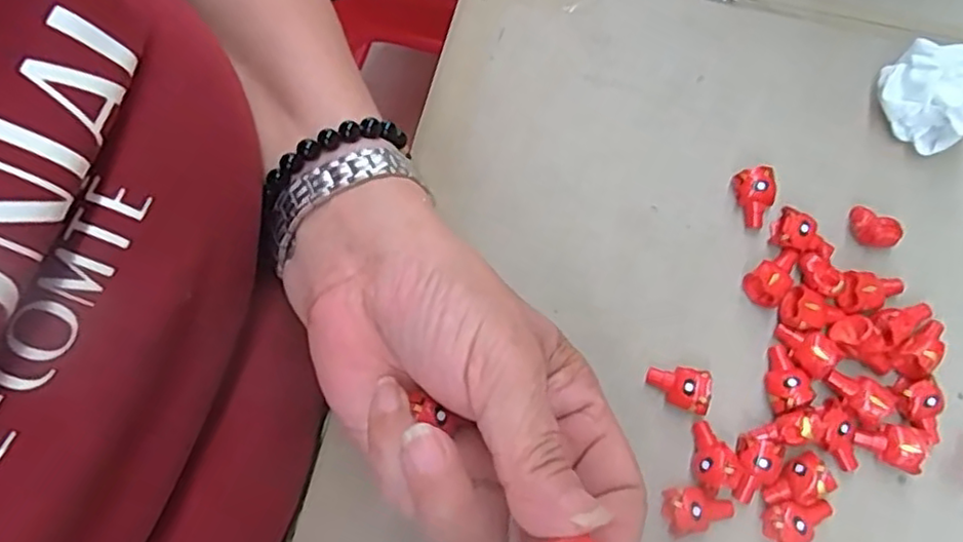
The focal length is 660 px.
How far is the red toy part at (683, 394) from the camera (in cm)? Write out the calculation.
Opposite edges: (645, 380), (711, 396)
Actual size ≈ 2.7 cm
Size in the image = √((711 − 645)² + (396 − 380)²) = 68 px
Depth = focal length × actual size ÷ size in the image = 660 × 2.7 ÷ 68 = 26.2 cm
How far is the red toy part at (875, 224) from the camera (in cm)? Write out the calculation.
Opposite edges: (848, 217), (901, 239)
Actual size ≈ 2.4 cm
Size in the image = √((901 − 848)² + (239 − 217)²) = 57 px
Depth = focal length × actual size ÷ size in the image = 660 × 2.4 ÷ 57 = 27.8 cm
